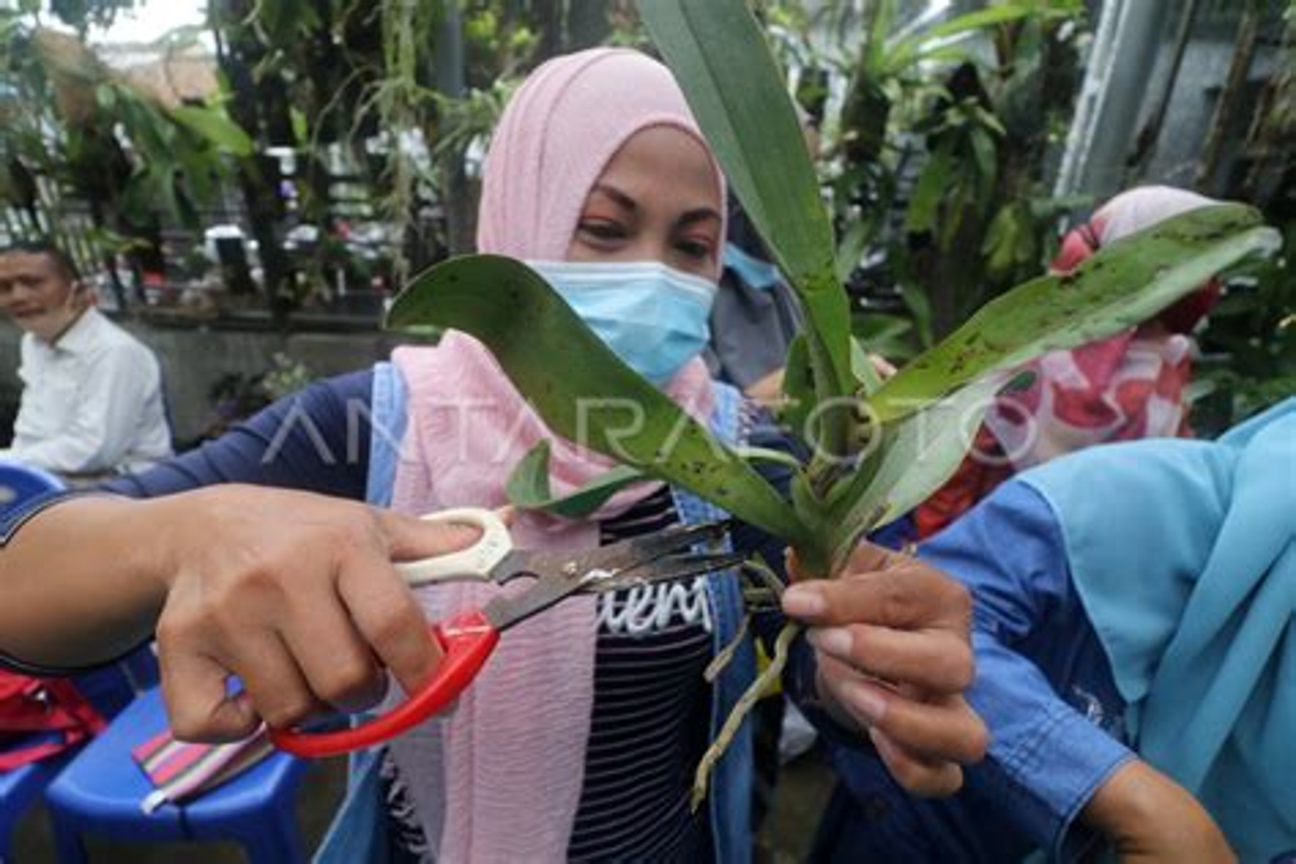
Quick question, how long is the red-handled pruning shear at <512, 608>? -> My estimate is 8.2in.
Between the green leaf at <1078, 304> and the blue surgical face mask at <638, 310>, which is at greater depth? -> The blue surgical face mask is deeper.
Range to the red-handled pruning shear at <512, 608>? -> It's roughly 14.4in from the lens.
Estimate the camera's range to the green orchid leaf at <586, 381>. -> I'd say 14.2in.
